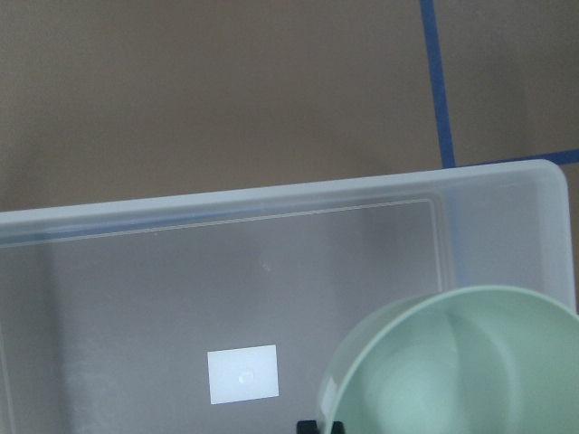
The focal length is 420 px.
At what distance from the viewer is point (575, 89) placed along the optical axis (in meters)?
0.315

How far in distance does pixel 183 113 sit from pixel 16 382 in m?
0.194

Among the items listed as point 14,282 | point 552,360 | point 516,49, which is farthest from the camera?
point 516,49

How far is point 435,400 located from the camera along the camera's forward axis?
0.204 meters

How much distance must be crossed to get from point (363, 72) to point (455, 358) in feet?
0.620

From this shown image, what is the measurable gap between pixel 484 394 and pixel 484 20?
0.827ft

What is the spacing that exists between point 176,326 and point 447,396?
0.163 m

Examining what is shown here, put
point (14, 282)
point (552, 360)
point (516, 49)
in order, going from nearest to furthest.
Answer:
point (552, 360)
point (14, 282)
point (516, 49)

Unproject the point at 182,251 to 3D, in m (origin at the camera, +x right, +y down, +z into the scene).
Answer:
(-0.069, 0.021, 0.269)

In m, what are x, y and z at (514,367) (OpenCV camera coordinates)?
(0.104, 0.069, 0.194)

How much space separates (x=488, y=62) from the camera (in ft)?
0.991

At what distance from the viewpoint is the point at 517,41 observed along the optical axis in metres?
0.306

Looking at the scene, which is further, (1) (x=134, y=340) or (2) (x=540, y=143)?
(2) (x=540, y=143)

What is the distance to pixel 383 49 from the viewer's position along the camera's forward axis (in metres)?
0.288

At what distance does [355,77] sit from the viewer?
285mm

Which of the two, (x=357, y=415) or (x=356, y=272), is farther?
(x=356, y=272)

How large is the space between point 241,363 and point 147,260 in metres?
0.090

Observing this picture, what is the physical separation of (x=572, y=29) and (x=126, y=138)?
0.331 meters

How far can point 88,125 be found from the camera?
257 mm

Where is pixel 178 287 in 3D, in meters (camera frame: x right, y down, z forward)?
(-0.071, 0.044, 0.269)

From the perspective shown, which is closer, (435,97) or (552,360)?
(552,360)

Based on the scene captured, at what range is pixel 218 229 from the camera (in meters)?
0.272

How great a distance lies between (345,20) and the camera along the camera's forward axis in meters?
0.283
